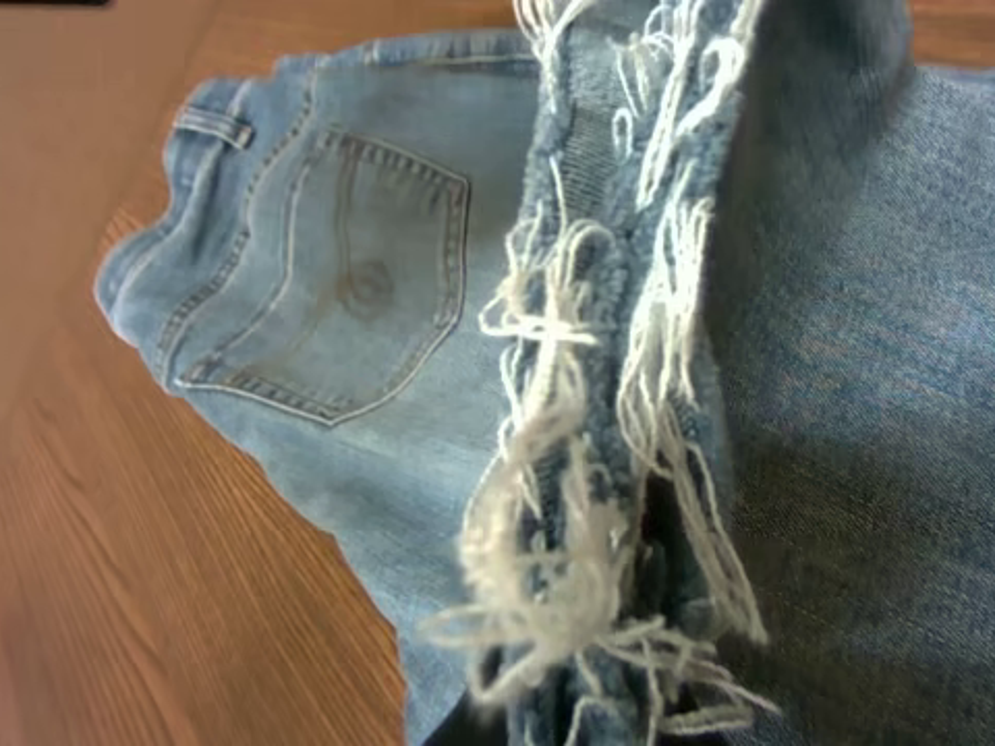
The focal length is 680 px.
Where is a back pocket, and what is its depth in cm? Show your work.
Pixel: (340, 338)
Opposite edges: (288, 410), (422, 159)
Apparent span = √((422 - 288)² + (410 - 159)²) = 285 px
Real span ≈ 11.8 cm
Depth = focal length · real span / apparent span = 680 · 11.8 / 285 = 28.2 cm
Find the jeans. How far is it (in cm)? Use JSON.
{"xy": [944, 382], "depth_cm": 16.2}
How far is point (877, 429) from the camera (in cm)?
16.6
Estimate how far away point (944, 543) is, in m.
0.154
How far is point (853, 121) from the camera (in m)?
0.186
